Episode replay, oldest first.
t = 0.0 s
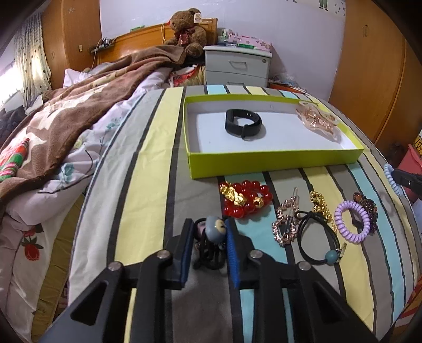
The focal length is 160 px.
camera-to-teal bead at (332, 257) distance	0.102 m
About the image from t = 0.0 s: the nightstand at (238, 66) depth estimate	0.776 m
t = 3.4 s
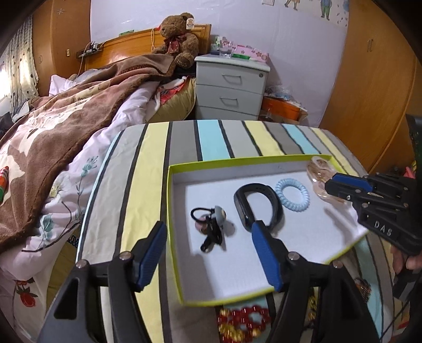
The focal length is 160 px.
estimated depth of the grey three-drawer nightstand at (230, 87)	0.787 m
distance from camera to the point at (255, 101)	0.815 m
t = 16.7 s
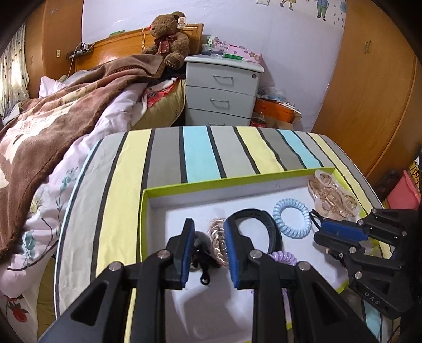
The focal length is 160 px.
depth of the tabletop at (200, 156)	0.242 m
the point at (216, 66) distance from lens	0.667 m
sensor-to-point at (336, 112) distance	0.789 m
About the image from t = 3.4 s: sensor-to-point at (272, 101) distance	0.986 m
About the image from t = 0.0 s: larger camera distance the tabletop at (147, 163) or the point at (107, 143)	the point at (107, 143)
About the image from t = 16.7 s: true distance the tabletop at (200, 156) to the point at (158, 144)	0.075 m
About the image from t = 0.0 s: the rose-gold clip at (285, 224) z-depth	0.135 m
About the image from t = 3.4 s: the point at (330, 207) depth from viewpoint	0.198 m
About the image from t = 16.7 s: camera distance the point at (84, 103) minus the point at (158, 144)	0.237 m
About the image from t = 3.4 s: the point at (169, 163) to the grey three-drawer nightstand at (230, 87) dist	0.758 m
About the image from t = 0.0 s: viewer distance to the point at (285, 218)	0.140 m
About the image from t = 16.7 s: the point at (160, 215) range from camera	0.166 m
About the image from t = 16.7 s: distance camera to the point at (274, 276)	0.061 m
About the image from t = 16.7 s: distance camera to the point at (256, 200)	0.191 m
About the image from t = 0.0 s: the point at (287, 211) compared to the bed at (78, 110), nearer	the point at (287, 211)
